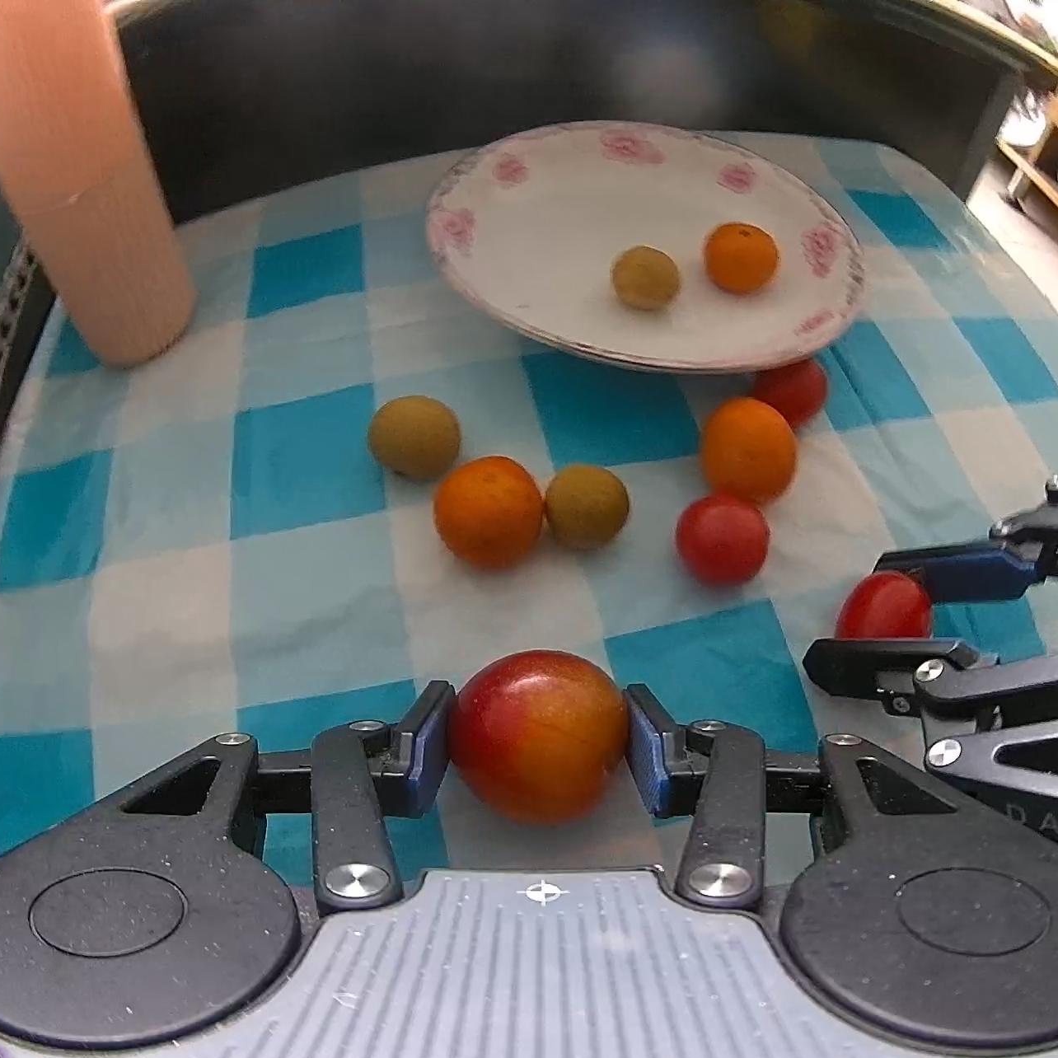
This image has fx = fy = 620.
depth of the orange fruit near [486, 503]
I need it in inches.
6.8

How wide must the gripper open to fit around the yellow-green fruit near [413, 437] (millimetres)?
30

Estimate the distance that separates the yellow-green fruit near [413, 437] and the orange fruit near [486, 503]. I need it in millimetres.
37

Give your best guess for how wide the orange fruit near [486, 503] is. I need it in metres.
0.032

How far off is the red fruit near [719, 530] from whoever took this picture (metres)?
0.175

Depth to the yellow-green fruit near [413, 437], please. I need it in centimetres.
18.7

